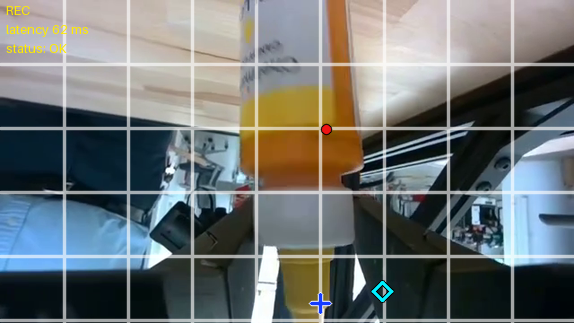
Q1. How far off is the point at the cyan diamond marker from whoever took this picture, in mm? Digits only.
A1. 85

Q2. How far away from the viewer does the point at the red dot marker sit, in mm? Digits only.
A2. 84

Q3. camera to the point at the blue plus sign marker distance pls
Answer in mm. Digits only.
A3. 90

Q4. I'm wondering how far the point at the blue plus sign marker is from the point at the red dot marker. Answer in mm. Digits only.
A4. 54

